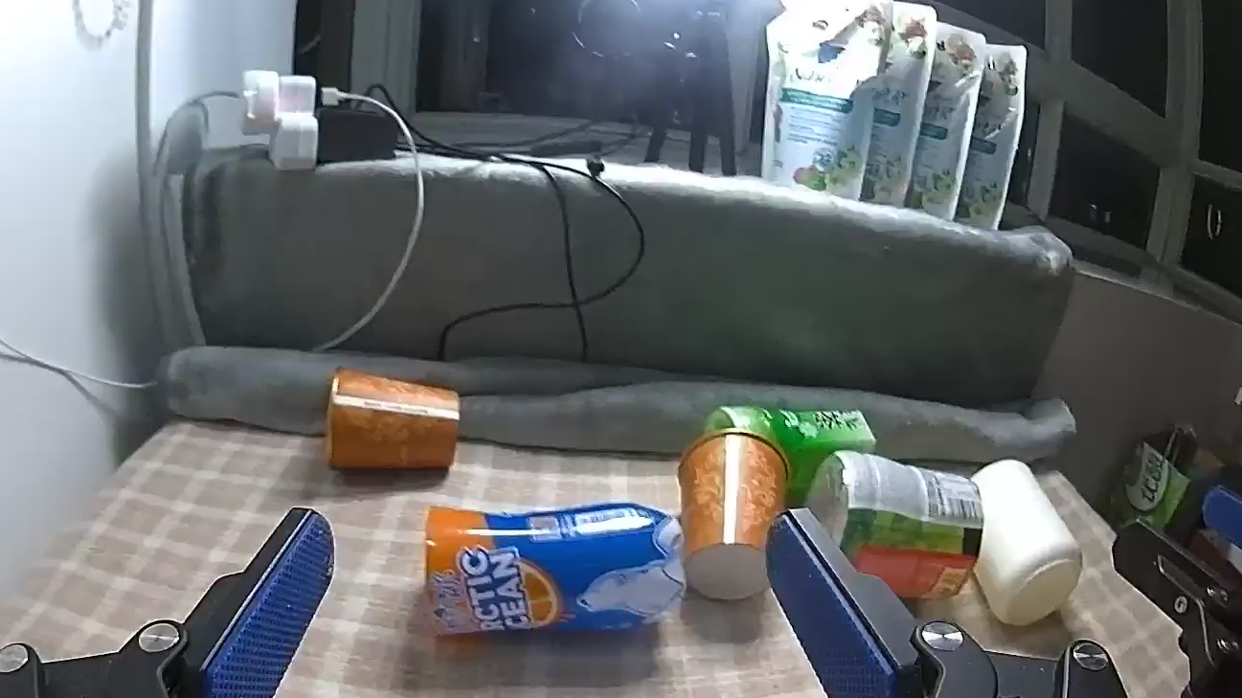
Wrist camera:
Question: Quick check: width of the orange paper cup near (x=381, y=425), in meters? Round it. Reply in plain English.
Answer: A grasp on the orange paper cup near (x=381, y=425) requires a jaw opening of about 0.06 meters.

